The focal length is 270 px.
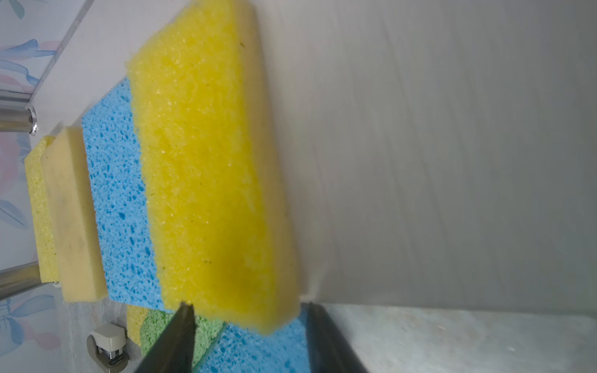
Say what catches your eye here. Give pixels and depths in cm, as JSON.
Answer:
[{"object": "yellow sponge", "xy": [211, 176], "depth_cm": 9.7}]

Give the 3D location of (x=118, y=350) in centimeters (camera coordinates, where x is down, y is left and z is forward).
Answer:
(19.0, 22.3, 31.0)

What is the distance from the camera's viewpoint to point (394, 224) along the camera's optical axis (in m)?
0.09

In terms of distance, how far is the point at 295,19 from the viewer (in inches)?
3.80

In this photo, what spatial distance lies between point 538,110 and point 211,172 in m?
0.09

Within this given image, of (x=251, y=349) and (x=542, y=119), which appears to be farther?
(x=251, y=349)

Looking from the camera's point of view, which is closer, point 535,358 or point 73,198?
point 535,358

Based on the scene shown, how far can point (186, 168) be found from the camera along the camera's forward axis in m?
0.10

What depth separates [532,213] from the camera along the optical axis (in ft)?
0.25

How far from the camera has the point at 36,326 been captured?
0.47 metres

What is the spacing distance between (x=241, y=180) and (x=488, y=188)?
0.225 ft

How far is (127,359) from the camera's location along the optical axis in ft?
1.03

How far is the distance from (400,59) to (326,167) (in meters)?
0.04

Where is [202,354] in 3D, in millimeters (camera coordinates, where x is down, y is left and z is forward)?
(108, 67, 183)

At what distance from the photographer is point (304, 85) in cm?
9.8

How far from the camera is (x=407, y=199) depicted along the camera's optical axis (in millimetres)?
87

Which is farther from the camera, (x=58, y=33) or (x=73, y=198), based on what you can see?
(x=58, y=33)

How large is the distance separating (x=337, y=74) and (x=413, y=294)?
6.9 cm
